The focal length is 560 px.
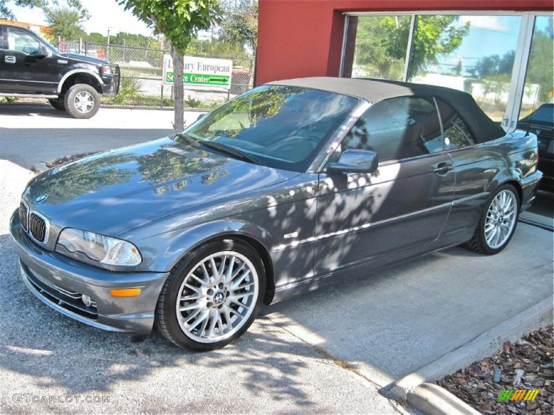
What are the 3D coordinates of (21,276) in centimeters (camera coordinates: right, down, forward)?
(-188, 51, 416)

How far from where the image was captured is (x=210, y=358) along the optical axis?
3.47 meters

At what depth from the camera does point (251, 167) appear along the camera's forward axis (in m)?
3.90

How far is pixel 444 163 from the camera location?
185 inches

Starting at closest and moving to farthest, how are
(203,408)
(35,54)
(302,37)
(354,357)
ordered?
(203,408) → (354,357) → (302,37) → (35,54)

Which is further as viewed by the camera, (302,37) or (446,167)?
(302,37)

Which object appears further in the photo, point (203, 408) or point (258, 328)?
point (258, 328)

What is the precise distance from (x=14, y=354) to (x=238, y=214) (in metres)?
1.53

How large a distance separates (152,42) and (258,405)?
3413 centimetres

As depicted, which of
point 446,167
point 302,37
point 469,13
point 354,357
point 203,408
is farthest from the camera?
point 302,37

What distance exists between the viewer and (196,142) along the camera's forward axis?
451cm

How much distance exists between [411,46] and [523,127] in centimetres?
214

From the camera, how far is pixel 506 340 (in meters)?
3.92

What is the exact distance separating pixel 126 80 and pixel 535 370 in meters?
14.7

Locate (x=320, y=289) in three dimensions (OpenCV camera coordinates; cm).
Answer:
(34, 66, 448)

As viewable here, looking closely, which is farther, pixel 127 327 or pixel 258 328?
pixel 258 328

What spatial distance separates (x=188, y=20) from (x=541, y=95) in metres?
4.54

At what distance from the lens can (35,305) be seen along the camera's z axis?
3850mm

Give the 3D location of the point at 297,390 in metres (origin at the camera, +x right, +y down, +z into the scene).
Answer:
(0.12, 1.05, 3.24)

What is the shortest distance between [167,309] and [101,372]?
0.50m

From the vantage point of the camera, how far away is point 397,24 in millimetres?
8562

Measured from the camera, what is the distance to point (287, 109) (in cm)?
451

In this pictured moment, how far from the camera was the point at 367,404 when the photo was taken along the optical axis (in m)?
3.19
